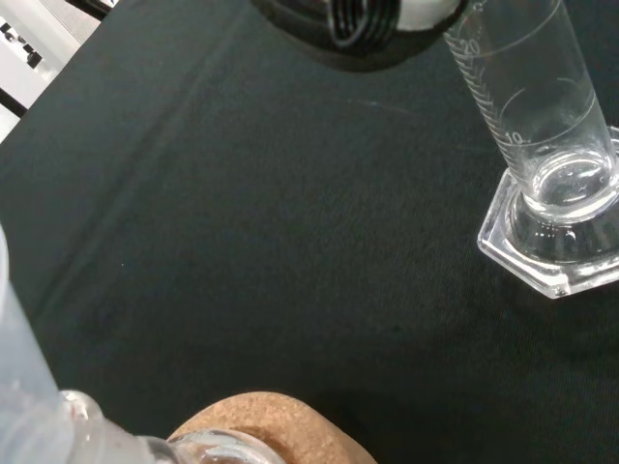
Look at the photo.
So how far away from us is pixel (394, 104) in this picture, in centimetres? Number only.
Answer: 27.8
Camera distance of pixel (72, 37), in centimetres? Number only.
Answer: 293.3
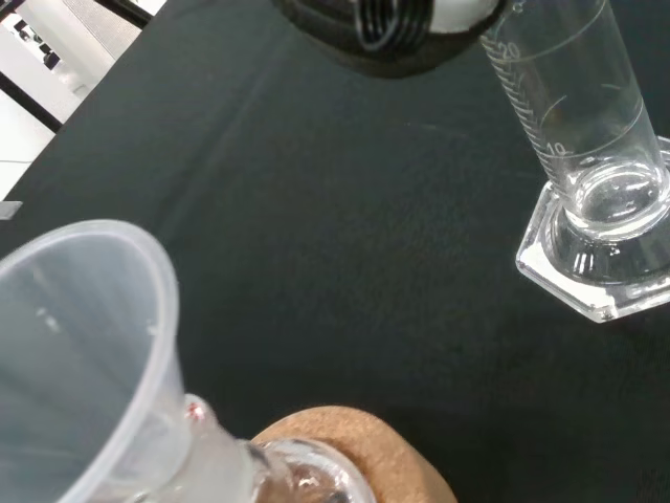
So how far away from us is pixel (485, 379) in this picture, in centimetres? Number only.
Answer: 21.4
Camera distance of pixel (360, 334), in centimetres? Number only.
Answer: 25.4
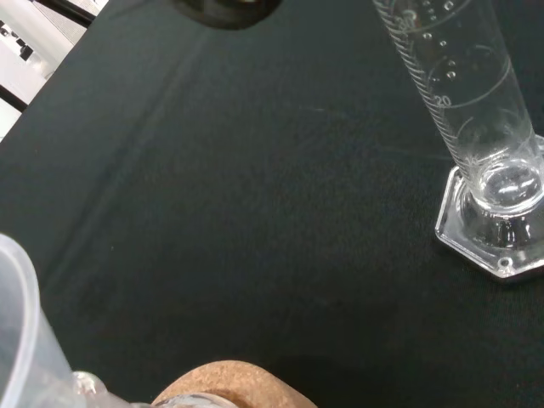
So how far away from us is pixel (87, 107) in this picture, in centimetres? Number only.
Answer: 48.2
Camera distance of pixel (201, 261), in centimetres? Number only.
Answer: 27.8
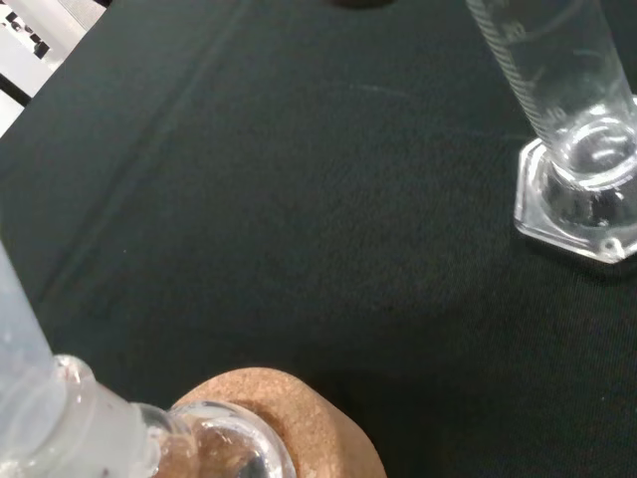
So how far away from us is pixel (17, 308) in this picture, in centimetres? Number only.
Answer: 10.1
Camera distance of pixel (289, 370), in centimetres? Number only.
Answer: 21.8
